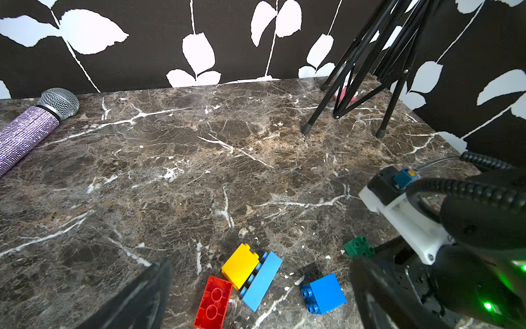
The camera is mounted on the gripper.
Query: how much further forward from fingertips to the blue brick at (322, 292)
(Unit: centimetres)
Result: 7.3 cm.
